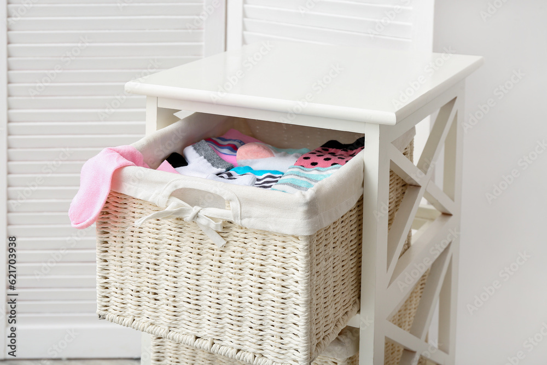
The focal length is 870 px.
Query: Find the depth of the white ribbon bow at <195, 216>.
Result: roughly 1.083 m
